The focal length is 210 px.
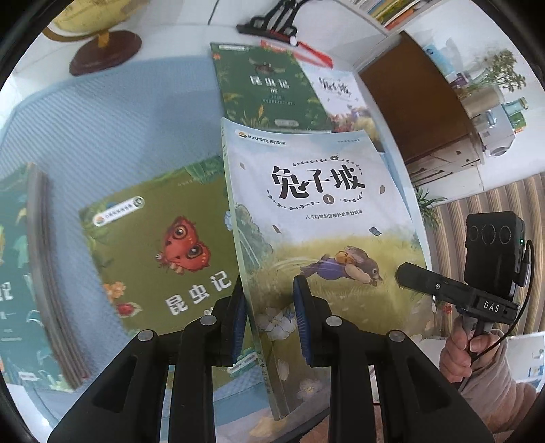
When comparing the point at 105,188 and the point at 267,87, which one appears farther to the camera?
the point at 267,87

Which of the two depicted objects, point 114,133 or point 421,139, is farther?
point 421,139

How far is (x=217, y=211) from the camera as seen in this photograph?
0.209m

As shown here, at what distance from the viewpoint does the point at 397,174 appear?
40.0 centimetres

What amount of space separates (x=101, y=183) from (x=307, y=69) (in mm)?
407

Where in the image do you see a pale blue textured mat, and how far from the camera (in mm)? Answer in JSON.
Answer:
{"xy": [112, 123], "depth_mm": 171}

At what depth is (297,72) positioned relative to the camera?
0.305 m

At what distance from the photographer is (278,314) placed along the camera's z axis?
0.386 feet

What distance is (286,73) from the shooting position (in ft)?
0.965

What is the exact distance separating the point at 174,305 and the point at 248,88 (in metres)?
0.292

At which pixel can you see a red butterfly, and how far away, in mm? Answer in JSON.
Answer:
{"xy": [184, 248], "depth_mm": 188}

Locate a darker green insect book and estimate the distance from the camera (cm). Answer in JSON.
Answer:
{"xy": [269, 89], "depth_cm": 26.9}

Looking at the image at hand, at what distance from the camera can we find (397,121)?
474 mm

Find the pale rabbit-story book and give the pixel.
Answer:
[317, 211]

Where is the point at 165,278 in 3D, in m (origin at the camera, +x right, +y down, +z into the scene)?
(-0.098, 0.049, 0.174)

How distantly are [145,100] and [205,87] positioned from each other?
0.086 m

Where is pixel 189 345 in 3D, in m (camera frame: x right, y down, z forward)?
(-0.029, 0.043, 0.062)

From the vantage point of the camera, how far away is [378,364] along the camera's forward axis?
0.206 ft

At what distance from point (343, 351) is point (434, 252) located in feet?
6.448

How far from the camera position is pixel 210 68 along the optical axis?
0.800 feet

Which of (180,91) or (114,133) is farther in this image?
(180,91)
